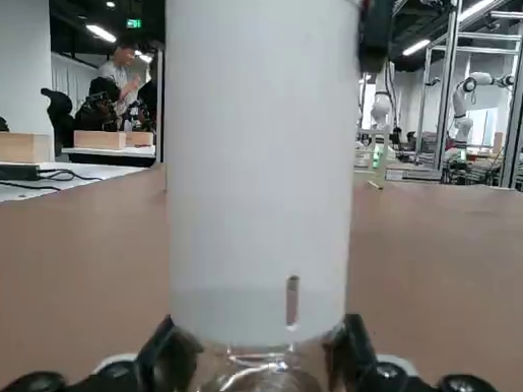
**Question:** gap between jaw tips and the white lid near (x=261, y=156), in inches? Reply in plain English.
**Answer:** The Euclidean distance from the gripper fingertips to the white lid near (x=261, y=156) is 3.2 inches.

